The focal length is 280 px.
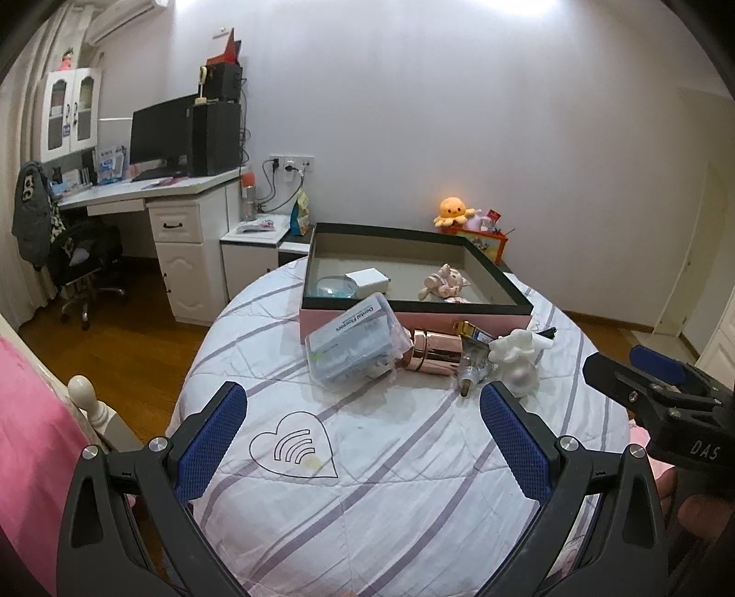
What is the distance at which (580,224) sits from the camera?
138.9 cm

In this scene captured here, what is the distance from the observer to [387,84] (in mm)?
1112

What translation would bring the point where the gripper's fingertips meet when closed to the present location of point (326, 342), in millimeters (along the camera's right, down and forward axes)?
(-30, 2, 123)

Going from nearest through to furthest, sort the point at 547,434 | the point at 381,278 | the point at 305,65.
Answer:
the point at 547,434 → the point at 381,278 → the point at 305,65

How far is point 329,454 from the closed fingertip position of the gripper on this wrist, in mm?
104

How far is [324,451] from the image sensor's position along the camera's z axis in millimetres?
194

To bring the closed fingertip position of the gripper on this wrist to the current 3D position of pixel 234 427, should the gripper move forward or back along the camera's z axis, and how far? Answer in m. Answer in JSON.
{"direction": "back", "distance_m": 0.037}

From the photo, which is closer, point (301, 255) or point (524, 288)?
point (524, 288)

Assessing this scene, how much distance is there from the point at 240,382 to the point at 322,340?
0.287ft

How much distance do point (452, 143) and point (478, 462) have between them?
4.858ft

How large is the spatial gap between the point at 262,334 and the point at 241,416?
8.17 inches

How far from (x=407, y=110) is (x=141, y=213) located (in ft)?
6.099

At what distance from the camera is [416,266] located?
0.484 metres

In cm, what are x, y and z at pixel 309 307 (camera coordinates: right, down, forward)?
(-5.1, 0.6, 27.7)

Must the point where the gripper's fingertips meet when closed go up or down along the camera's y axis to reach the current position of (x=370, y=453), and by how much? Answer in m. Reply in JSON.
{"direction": "down", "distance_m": 0.082}

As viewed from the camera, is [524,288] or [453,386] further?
[524,288]

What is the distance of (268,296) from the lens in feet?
1.183

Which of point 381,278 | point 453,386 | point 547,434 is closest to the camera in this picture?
point 547,434

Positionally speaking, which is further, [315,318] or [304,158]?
[304,158]

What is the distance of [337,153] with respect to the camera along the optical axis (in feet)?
4.353

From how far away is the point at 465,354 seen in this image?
0.279m

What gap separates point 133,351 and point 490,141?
84.39 inches

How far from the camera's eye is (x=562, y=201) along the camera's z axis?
133.5cm

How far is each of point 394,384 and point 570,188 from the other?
5.885ft

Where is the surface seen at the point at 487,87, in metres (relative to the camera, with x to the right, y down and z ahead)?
(0.664, -1.125, 1.059)

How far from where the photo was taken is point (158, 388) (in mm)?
947

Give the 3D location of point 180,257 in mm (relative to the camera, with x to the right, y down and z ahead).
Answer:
(-820, -202, 1092)
